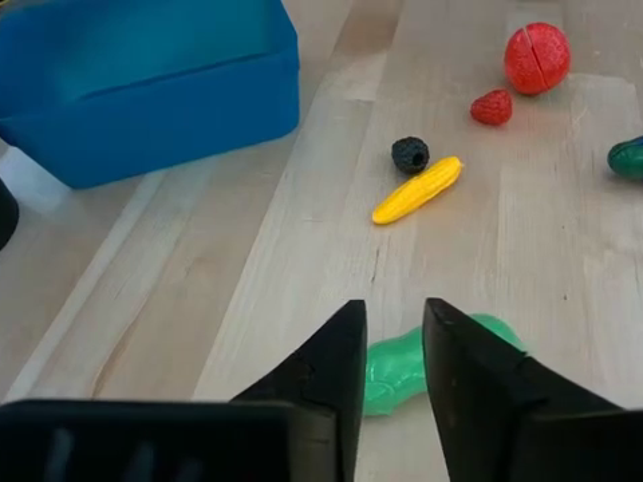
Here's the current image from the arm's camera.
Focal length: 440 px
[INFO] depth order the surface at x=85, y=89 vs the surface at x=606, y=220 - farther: the surface at x=85, y=89
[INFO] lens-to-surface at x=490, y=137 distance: 29 centimetres
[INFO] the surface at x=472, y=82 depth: 32 centimetres
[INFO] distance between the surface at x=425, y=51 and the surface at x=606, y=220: 20 centimetres
